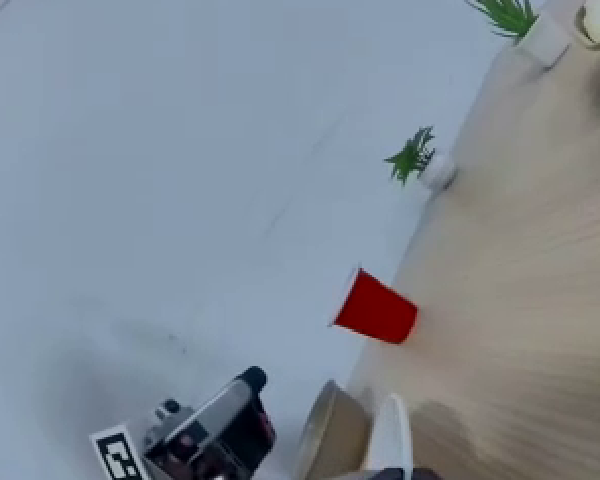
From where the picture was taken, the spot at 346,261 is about 540mm away.
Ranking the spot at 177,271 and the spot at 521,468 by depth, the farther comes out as the spot at 177,271.
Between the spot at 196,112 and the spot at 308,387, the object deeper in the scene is the spot at 196,112.
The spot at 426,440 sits 158mm from the camera.
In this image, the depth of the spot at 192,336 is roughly 510mm.
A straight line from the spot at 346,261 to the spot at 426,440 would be 393mm long.
